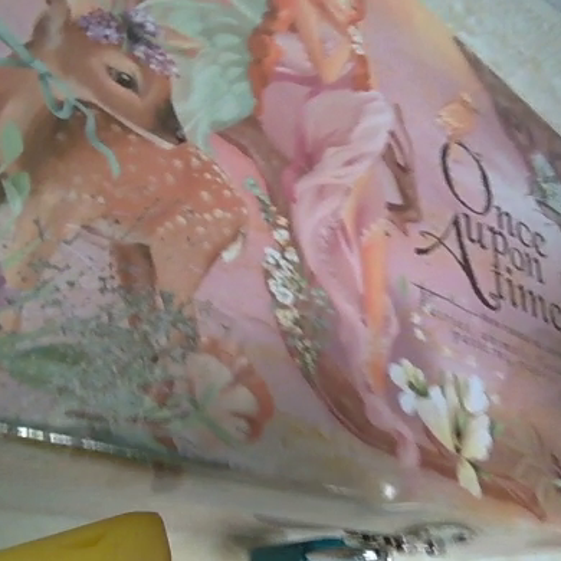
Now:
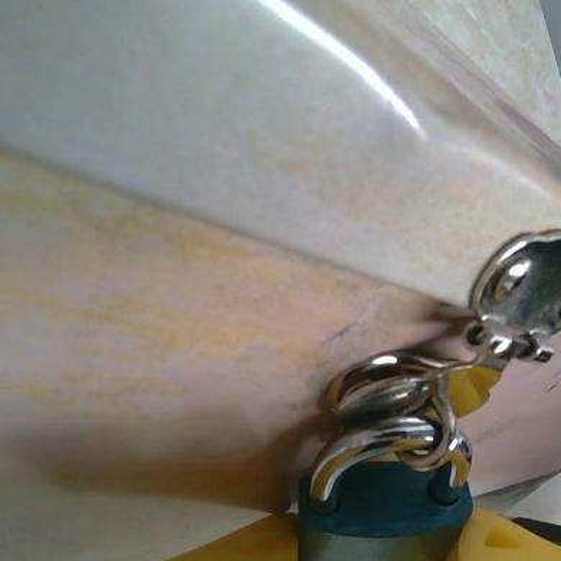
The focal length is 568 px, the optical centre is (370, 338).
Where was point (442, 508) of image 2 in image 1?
moved
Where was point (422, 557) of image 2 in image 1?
moved
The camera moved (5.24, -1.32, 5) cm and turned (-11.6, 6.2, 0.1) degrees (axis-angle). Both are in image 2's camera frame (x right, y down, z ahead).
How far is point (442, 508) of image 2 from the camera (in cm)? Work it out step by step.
Match in image 1: it moved, so can't triangulate
Depth by eye ≈ 8.3 cm
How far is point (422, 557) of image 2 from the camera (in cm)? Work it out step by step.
Match in image 1: it moved, so can't triangulate
Depth by eye ≈ 8.5 cm
